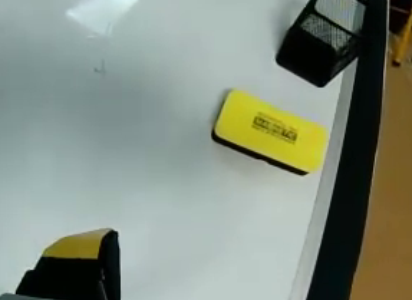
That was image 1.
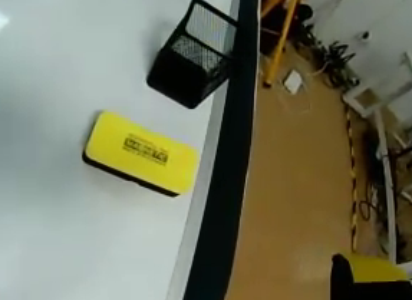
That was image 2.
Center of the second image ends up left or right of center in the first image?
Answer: Right
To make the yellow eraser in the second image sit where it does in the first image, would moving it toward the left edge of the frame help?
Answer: No
